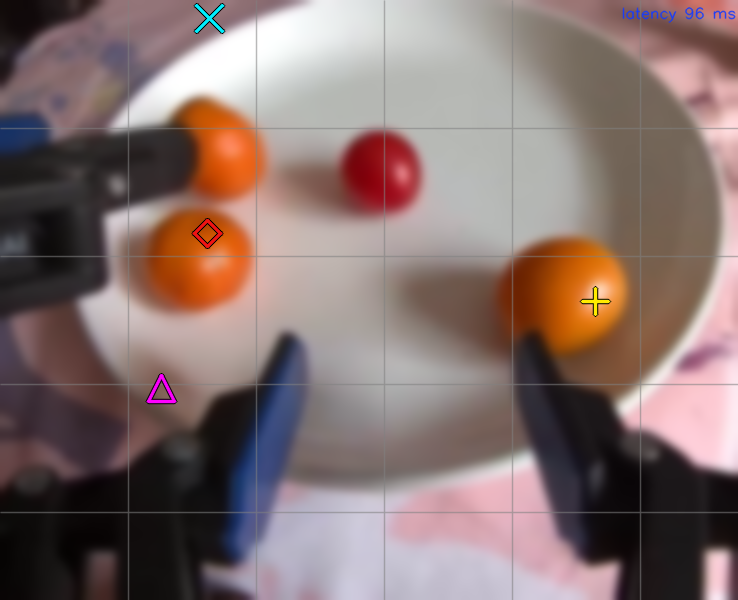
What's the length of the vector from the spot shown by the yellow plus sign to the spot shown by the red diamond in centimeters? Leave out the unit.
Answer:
12.4
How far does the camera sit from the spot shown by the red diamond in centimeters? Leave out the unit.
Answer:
17.1
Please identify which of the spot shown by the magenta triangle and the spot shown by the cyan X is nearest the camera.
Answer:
spot shown by the magenta triangle
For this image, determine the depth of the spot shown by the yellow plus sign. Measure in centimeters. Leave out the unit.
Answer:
14.4
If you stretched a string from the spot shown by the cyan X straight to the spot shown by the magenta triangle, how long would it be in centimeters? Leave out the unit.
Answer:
30.5
